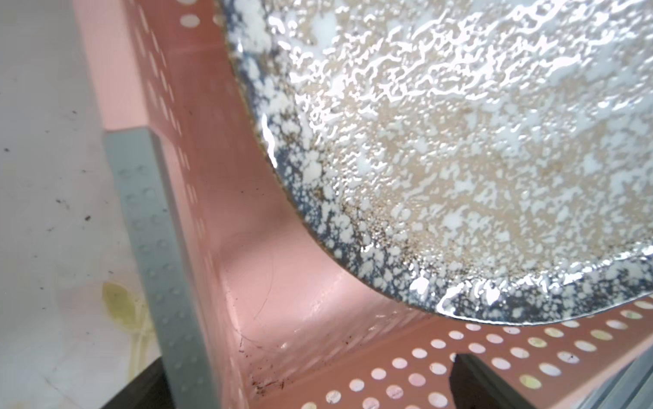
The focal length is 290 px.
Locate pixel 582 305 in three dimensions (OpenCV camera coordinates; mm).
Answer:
(119, 44, 139)

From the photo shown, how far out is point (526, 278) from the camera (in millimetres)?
135

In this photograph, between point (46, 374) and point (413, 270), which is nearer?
point (413, 270)

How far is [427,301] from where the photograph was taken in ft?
0.38

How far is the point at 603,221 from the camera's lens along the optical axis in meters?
0.14

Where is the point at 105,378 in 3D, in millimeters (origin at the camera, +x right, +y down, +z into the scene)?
(-114, 84, 145)

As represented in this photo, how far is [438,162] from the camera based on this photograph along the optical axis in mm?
118

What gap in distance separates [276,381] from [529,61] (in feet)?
0.63

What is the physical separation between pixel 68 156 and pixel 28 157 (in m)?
0.02

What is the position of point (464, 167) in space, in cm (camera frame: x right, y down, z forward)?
(5.6, -1.4, 12.1)

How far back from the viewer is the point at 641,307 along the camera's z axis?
0.583 feet

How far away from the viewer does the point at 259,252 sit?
168 mm

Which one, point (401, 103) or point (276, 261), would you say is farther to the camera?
point (276, 261)

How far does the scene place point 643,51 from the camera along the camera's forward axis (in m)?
0.12

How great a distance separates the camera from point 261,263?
16.8 cm

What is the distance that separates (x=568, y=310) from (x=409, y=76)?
124 mm

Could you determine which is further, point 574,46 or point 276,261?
point 276,261

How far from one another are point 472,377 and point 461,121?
85 mm

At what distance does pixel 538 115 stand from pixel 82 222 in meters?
0.21

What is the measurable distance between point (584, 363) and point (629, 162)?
9.3cm

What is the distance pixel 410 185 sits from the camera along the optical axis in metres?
0.12
